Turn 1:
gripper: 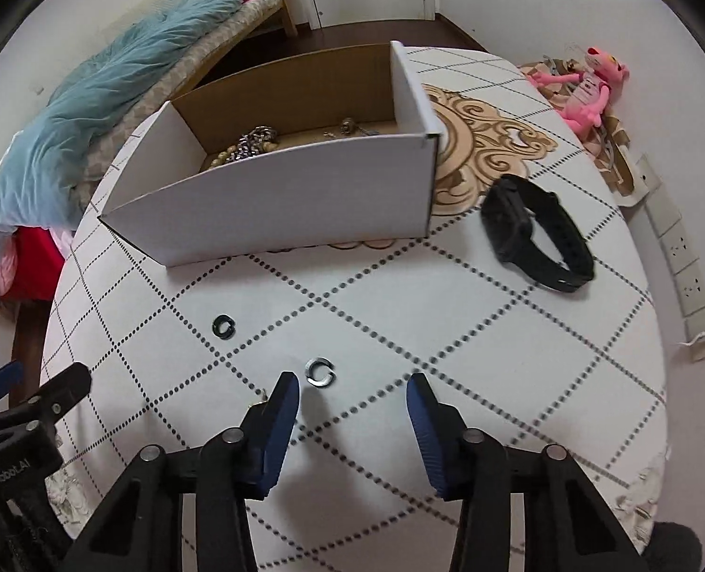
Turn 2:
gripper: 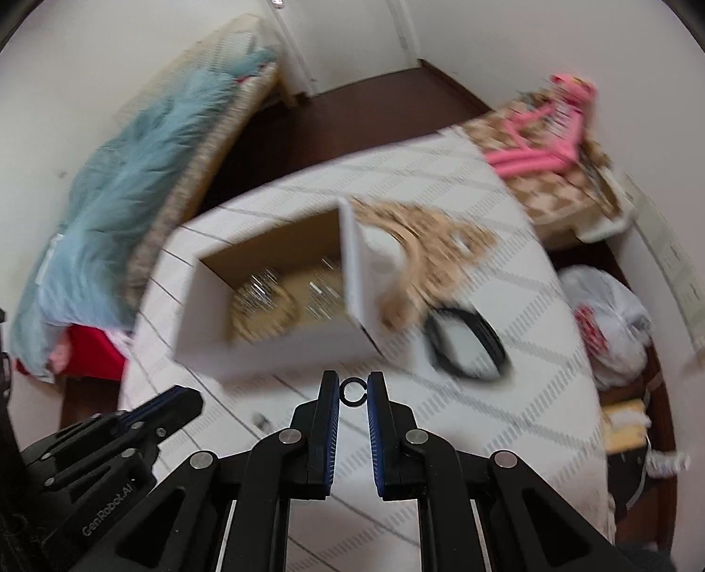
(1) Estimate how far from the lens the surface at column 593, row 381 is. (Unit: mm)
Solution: About 162 millimetres.
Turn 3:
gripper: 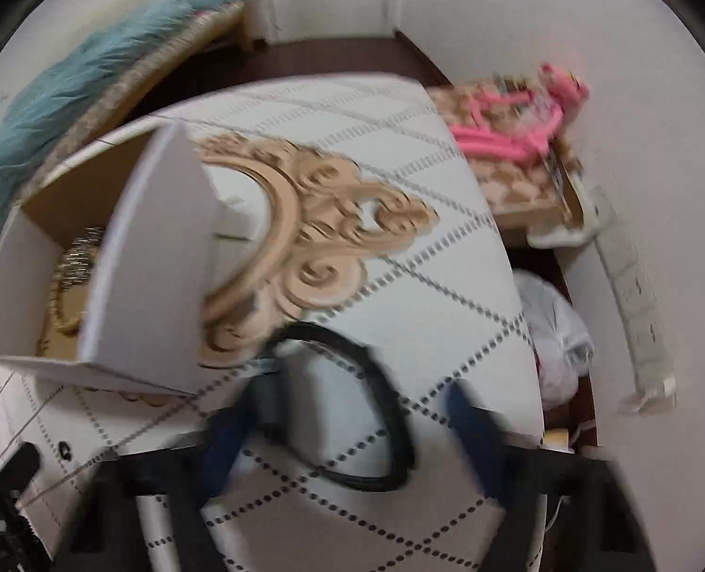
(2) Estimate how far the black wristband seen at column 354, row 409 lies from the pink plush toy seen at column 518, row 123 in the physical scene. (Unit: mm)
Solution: About 673 millimetres.
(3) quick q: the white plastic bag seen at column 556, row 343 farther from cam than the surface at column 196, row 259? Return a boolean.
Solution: True
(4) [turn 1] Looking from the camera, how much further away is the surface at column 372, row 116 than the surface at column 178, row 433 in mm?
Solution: About 70 millimetres.
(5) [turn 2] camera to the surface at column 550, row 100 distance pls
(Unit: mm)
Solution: About 546 millimetres.
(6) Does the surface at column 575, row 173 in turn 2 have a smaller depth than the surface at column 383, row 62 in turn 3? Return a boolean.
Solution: True
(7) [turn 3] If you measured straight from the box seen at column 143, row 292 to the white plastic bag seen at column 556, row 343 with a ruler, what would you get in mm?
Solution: About 529 millimetres.
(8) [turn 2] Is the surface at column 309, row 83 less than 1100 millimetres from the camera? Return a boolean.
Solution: False
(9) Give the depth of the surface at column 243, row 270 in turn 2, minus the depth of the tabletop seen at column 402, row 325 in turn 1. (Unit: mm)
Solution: 169 millimetres.
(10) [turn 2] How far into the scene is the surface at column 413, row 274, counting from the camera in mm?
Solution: About 269 millimetres.
